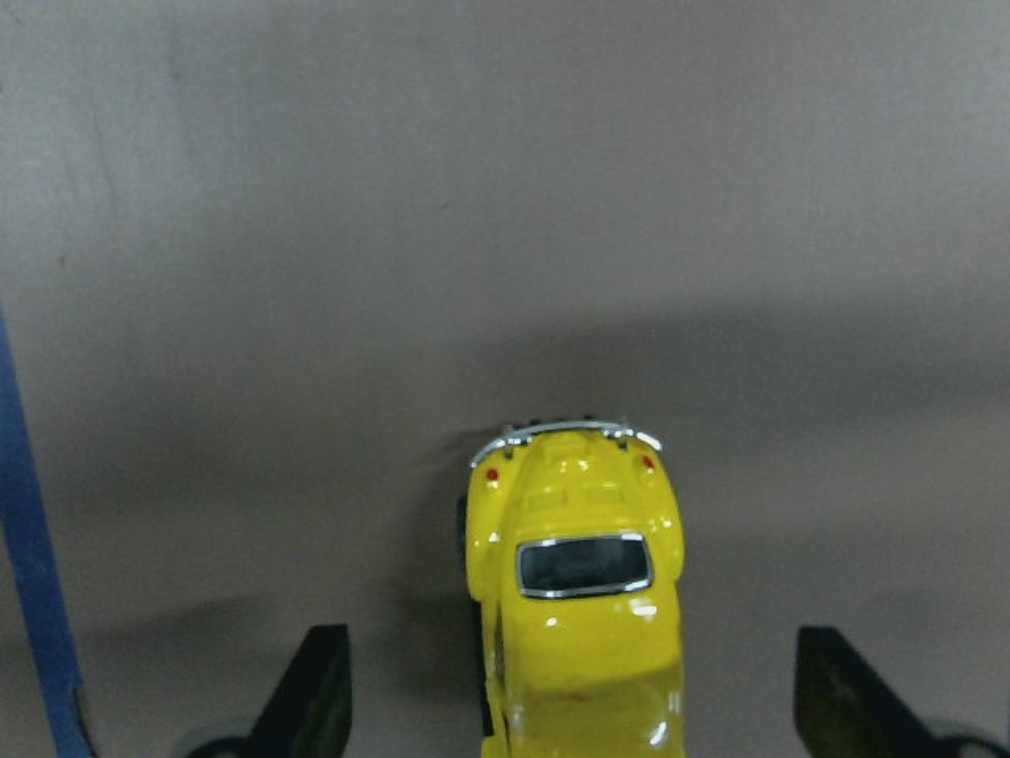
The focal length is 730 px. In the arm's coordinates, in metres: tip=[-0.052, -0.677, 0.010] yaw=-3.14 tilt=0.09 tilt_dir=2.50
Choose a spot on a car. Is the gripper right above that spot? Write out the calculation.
Car: pixel (570, 514)
Spot straight below the gripper: (566, 644)
Offset right in the image: about 0.000 m
Offset up in the image: about 0.033 m
Image right, in the arm's axes = (cos(yaw), sin(yaw)) = (cos(-3.14), sin(-3.14)) = (-1.000, -0.002)
Image up, in the arm's axes = (-sin(yaw), cos(yaw)) = (0.002, -1.000)
Move = offset right * image right + offset up * image up = 0.000 * (-1.000, -0.002) + 0.033 * (0.002, -1.000) = (0.000, -0.033) m
Goal = tip + move = (-0.052, -0.677) + (0.000, -0.033) = (-0.052, -0.710) m
Distance to move = sqrt(0.000^2 + (-0.033)^2) = 0.033 m
Lined up (within 0.02 m)? 0.033 >= 0.02, so no
